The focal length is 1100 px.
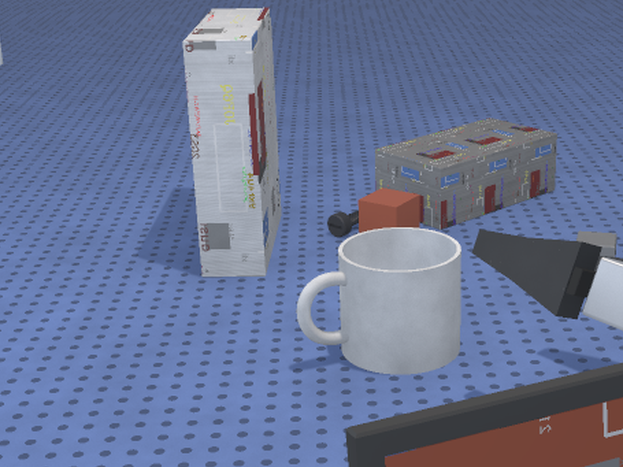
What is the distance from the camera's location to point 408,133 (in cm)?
137.4

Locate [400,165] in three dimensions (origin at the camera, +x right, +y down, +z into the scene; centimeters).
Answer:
(8.7, -6.7, 106.9)

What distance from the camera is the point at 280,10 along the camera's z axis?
2314 mm

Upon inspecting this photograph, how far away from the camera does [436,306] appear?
766mm

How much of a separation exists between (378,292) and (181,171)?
0.547 m

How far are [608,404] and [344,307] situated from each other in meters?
0.439

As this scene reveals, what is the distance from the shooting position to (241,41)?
886 mm

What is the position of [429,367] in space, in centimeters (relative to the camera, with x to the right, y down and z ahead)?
(8.4, 9.6, 78.0)

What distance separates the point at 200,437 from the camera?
709 millimetres

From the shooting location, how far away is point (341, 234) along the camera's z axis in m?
1.034

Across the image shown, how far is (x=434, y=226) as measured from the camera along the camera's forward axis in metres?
1.052

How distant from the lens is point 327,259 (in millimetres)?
989

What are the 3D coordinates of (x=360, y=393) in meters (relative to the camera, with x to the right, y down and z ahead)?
(0.034, 0.110, 0.754)

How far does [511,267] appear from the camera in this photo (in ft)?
2.220
